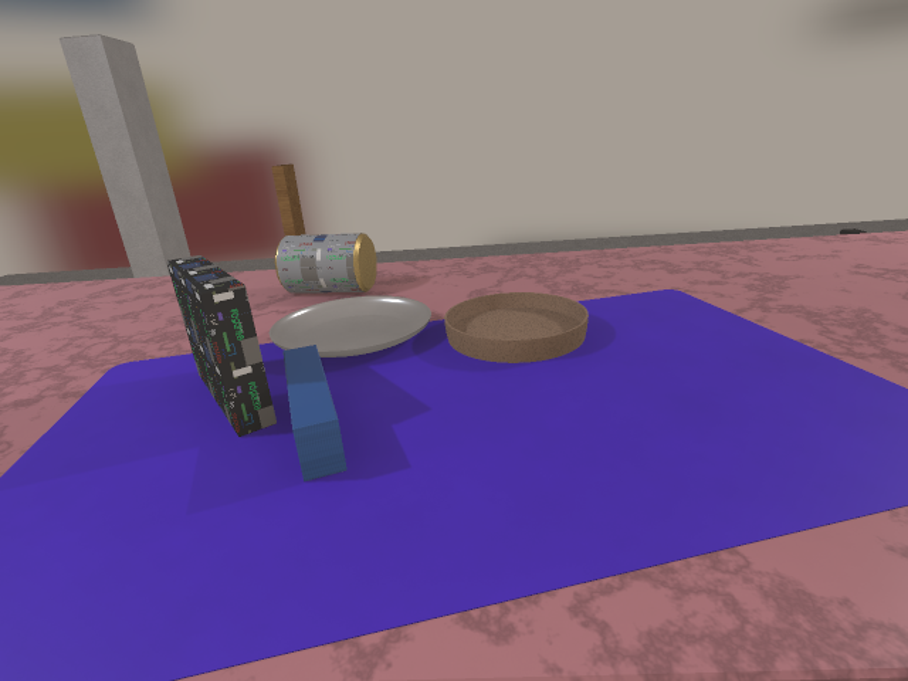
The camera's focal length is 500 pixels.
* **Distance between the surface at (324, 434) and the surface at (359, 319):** 268 millimetres
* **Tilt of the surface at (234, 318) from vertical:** 0 deg
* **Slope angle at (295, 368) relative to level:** 0 deg
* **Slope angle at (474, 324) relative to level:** 0 deg
